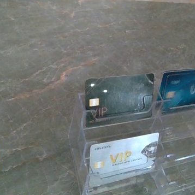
Query: Find the gripper displacement, left-right and up-down in the camera view, that aligns it with the pale silver credit card @ (x=123, y=158). I need it in cm. No need to be exact.
Result: right by 3, down by 13
Query: Is the black card @ (x=119, y=96) to the gripper's left or to its right?
Result: right
Query: how far ahead along the gripper direction is the black card @ (x=119, y=96)
I need it in cm. No need to be exact. Digits only.
Result: 14
Query: how much further does the gripper need to advance to be level with the pale silver credit card @ (x=123, y=158)
I need it in cm. No need to be exact. Digits only.
Result: 11
